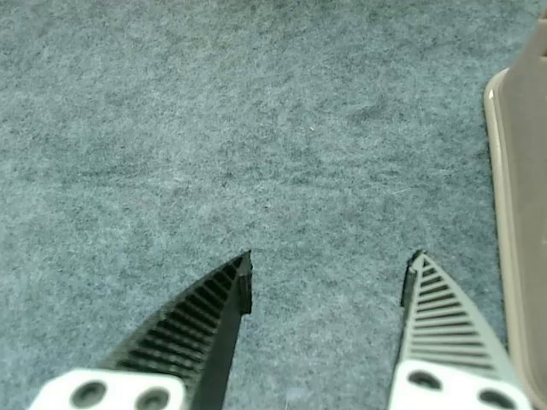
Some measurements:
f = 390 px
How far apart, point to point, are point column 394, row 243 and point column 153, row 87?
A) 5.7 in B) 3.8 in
A

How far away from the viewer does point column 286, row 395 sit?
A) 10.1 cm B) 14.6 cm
B

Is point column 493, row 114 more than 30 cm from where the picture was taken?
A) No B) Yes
A

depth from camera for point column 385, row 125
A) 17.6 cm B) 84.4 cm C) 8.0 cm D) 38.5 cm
A

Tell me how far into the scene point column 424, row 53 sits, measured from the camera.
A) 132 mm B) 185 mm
B

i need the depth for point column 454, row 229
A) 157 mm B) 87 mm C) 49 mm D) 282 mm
A

